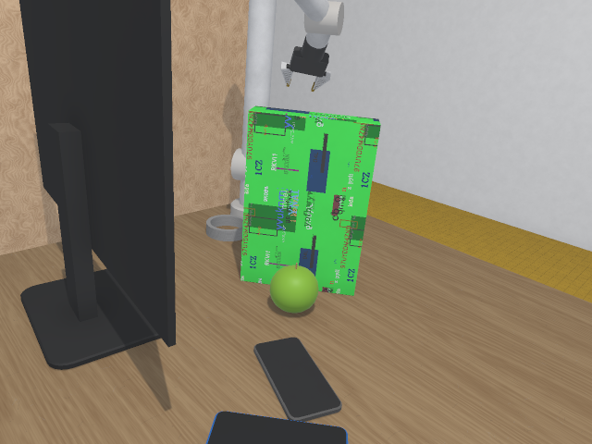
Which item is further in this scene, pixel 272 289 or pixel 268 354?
pixel 272 289

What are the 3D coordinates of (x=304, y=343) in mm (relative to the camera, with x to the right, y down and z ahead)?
(13, 177, 654)

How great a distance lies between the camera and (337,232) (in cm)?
74.9

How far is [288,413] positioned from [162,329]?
0.183 m

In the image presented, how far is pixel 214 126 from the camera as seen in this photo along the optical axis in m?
1.258

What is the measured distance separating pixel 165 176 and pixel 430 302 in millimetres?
571

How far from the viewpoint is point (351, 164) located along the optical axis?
704 mm

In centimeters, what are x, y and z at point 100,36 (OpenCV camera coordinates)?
(-19.2, -18.2, 44.2)

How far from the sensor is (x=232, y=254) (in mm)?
895

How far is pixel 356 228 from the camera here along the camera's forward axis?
743mm

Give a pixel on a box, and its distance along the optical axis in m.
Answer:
[306,194], 0.730 m

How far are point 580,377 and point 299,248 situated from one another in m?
0.454

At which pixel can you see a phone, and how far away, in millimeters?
(297,379), 572 millimeters

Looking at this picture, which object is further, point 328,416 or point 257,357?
point 257,357

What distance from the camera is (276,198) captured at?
73.9 centimetres

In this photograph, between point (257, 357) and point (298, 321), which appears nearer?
point (257, 357)

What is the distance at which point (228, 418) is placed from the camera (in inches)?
19.87

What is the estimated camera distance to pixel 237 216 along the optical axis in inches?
40.09

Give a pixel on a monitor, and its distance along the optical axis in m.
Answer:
(104, 173), 0.512 m

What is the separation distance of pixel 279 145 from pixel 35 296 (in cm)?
44.0
